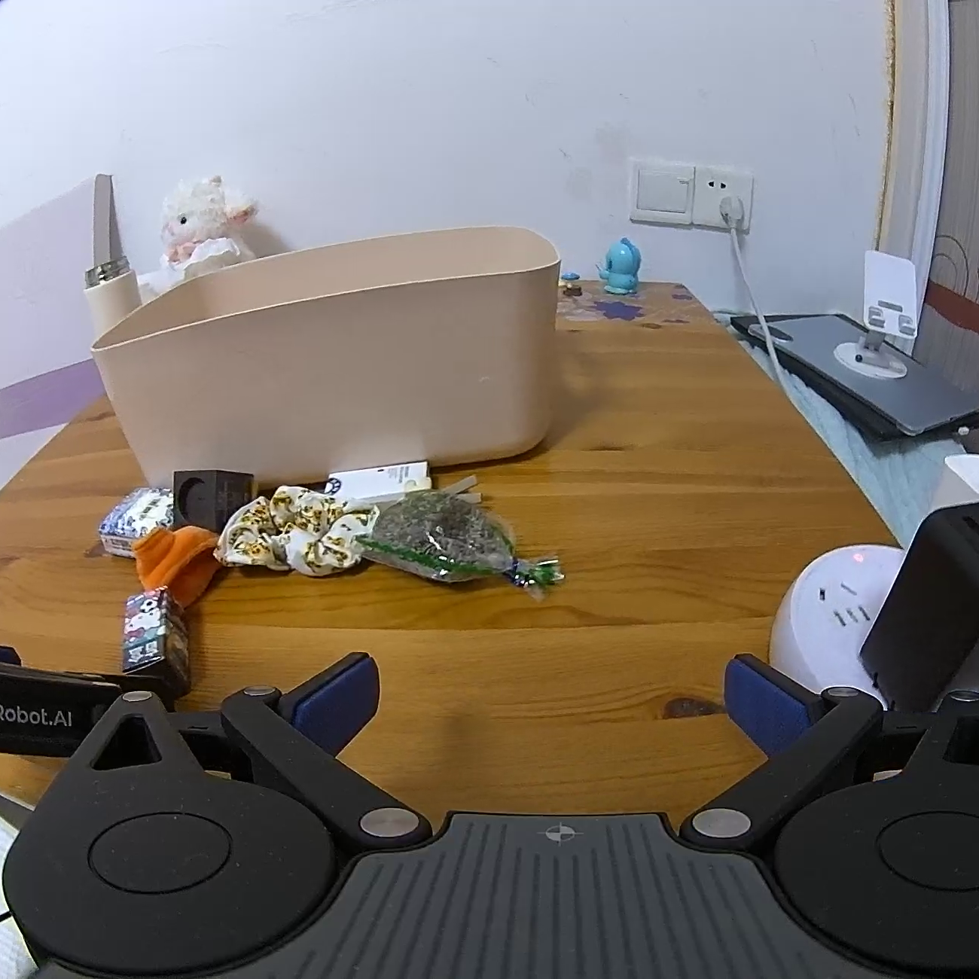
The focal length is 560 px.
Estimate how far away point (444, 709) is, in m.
0.197
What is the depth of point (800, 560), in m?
0.264
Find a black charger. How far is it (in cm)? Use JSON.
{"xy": [974, 586], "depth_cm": 11.5}
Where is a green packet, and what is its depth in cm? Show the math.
Position in the image: (434, 535)
Edges: (377, 516), (563, 576)
Apparent span = √((563 - 377)² + (576 - 516)²) = 195 px
True span ≈ 8.9 cm
Distance = focal length · true span / apparent span = 560 · 8.9 / 195 = 25.6 cm
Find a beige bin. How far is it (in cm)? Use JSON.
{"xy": [401, 348], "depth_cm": 26.1}
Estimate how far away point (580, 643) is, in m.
0.224
